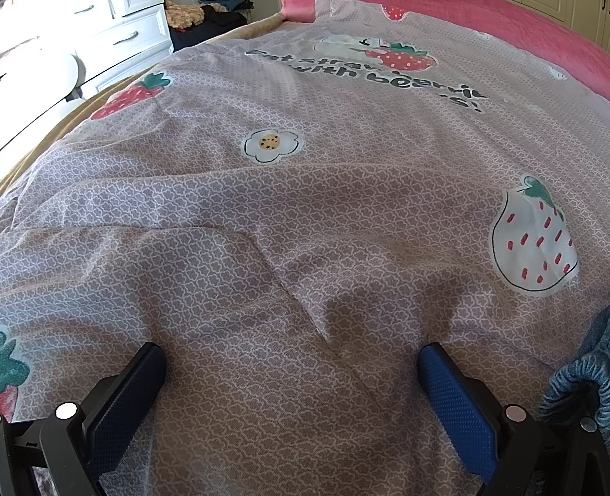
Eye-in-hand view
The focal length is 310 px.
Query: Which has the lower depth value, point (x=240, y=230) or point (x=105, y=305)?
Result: point (x=105, y=305)
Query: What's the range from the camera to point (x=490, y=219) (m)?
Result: 0.122 metres
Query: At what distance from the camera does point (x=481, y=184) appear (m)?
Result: 0.126 metres
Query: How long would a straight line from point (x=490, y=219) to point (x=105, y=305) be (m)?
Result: 0.163 metres
